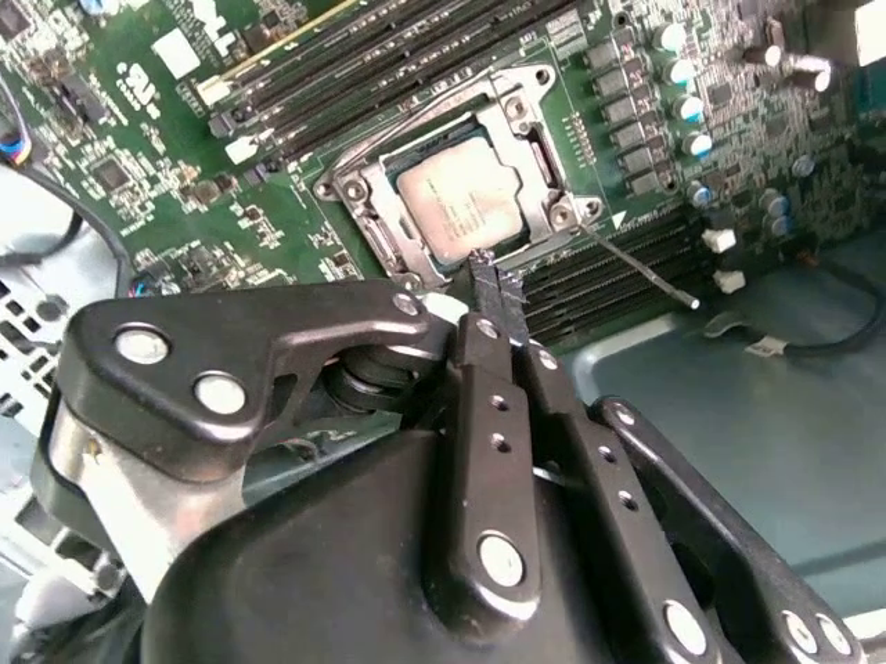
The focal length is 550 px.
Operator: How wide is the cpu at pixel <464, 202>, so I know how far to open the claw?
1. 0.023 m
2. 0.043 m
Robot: 2. 0.043 m
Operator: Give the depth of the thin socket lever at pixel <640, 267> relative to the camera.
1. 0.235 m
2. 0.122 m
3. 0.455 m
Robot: 1. 0.235 m
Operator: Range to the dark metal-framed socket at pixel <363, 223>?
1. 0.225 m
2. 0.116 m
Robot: 1. 0.225 m
